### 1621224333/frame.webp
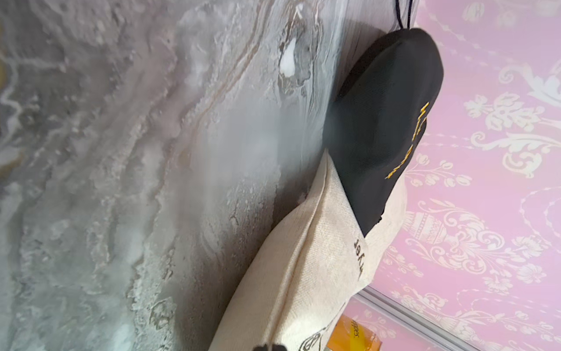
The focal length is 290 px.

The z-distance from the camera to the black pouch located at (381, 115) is 8.6 inches.
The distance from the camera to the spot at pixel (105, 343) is 5.2 inches.
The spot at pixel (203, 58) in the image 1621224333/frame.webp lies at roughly 5.2 inches from the camera.
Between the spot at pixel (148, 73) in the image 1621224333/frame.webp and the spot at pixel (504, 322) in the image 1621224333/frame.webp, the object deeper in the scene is the spot at pixel (504, 322) in the image 1621224333/frame.webp.
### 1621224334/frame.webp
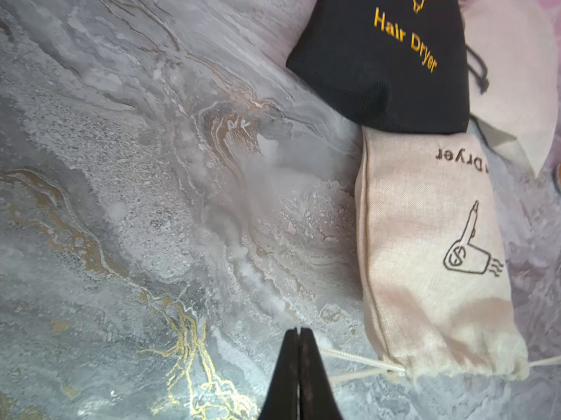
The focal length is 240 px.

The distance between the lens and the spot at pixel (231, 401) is 7.4 inches.
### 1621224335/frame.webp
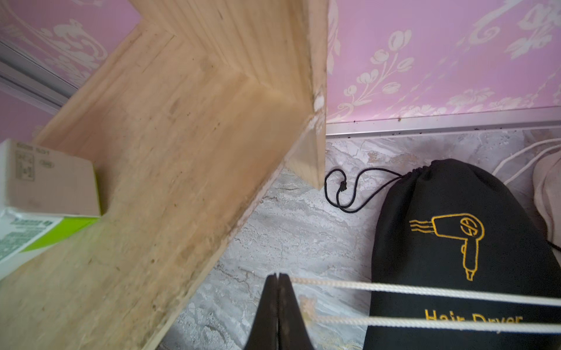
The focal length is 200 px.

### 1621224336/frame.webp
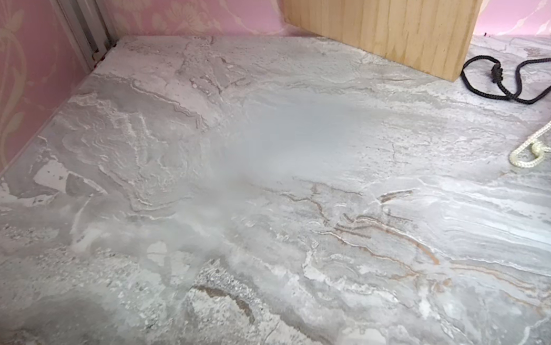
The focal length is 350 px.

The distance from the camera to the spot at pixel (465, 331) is 6.2 inches.
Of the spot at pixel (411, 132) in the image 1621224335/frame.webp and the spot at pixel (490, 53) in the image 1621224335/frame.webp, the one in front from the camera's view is the spot at pixel (490, 53) in the image 1621224335/frame.webp.
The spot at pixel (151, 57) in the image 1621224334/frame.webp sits 7.8 inches from the camera.
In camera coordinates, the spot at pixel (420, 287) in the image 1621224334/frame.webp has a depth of 7.4 inches.
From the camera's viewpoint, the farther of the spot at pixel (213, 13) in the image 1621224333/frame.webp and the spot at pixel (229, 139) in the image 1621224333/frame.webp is the spot at pixel (229, 139) in the image 1621224333/frame.webp.
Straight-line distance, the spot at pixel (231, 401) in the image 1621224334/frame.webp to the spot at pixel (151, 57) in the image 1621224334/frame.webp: 10.4 inches.
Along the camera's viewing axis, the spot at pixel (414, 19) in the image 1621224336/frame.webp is 11.8 inches out.
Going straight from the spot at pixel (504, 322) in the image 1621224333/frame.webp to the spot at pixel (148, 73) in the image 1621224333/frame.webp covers 33.6 inches.
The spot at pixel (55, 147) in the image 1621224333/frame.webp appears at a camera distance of 3.6 inches.
